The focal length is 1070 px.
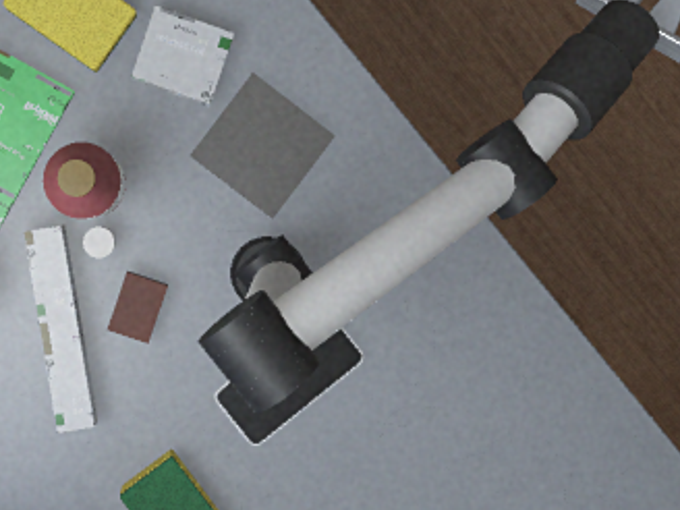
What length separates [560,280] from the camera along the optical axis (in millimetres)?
1864

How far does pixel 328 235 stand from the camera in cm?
108.3

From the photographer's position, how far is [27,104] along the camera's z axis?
1018 millimetres

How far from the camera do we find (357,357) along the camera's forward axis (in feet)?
3.560

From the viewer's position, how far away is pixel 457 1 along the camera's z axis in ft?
5.955
